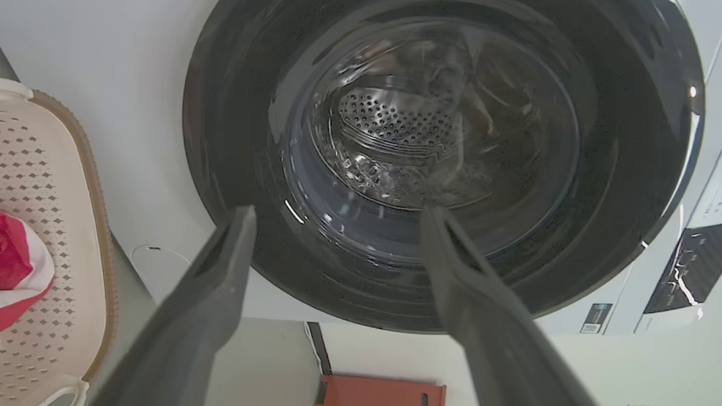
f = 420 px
Query: How far away does point (388, 288) sit from the point where this was shot? (in mm)
Result: The camera is 544mm from point (388, 288).
Query: Point (259, 116) is it farther from camera than point (317, 333)? Yes or no?
Result: No.
Query: At what distance from the camera does point (244, 175) appear? (in mm)
Result: It's about 438mm away.
Query: Could you tell me how far apart point (244, 175) and point (125, 177) really are? (in mm)
Result: Approximately 183mm.
Query: Need to know the nearer one: point (76, 286) or point (125, 177).
Result: Closer: point (76, 286)
Query: Estimate the distance that separates point (76, 286) and point (562, 292). (in mm)
Result: roughly 529mm
